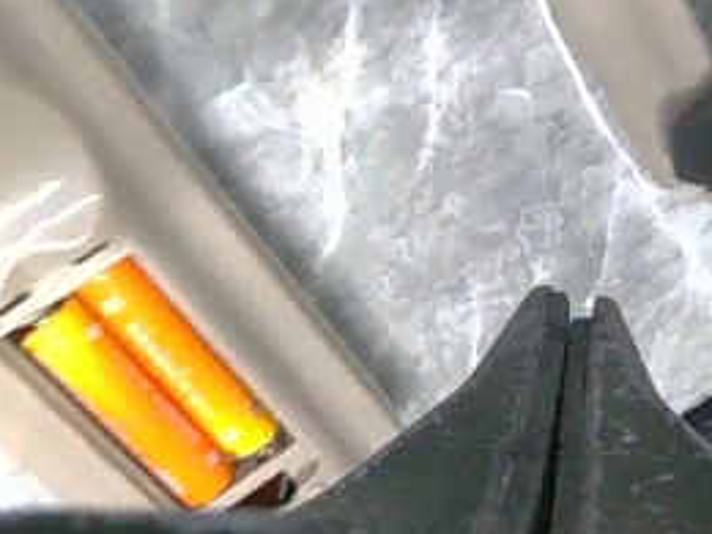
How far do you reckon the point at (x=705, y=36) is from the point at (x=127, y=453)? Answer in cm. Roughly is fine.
About 12cm
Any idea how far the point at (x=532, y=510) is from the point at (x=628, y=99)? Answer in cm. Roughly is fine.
About 14cm
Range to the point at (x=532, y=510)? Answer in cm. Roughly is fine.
About 8cm
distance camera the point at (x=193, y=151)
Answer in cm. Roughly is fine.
About 20cm
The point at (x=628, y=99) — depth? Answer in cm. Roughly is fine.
About 21cm
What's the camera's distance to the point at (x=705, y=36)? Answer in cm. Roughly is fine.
About 22cm
